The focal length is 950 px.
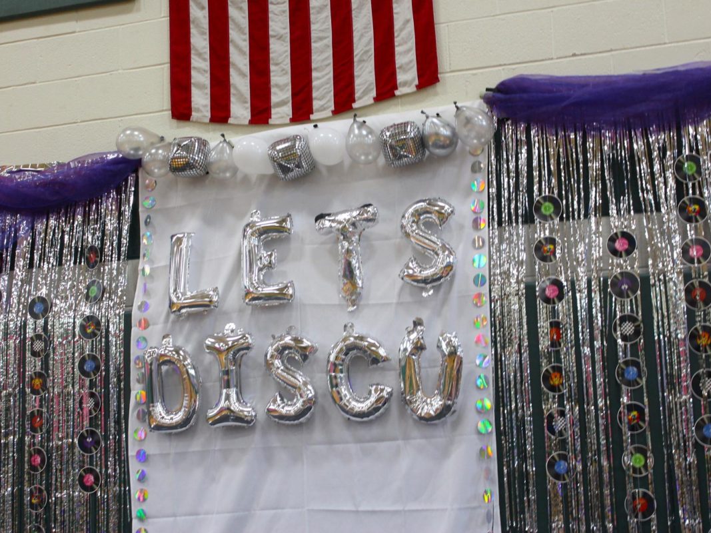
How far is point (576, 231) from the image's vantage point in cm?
287

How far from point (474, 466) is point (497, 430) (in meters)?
0.13

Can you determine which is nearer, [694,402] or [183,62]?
[694,402]

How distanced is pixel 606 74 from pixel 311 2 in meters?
1.06

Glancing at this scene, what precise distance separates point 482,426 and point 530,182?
77 centimetres

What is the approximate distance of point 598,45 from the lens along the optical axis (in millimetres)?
3094

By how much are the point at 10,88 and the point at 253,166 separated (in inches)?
46.0

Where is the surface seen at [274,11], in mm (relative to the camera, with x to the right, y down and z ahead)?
(-289, -912, 3408)

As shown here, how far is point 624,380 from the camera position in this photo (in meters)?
2.73

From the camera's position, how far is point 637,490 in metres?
2.67

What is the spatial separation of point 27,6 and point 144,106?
669mm

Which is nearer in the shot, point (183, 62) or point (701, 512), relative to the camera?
point (701, 512)

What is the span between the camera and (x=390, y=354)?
9.53 feet

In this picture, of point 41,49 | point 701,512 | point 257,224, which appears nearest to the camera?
point 701,512

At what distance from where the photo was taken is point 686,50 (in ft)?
9.89

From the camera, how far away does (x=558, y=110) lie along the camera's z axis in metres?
2.89

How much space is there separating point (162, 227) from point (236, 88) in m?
0.57

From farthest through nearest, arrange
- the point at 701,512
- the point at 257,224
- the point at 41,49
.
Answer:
the point at 41,49, the point at 257,224, the point at 701,512

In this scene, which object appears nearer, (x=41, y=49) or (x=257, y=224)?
(x=257, y=224)

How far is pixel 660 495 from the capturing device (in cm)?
265

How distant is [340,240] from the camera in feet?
9.85

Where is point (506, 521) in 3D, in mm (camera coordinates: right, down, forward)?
(433, 733, 2744)

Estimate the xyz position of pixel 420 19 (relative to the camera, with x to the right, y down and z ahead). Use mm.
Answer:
(220, -842, 3250)
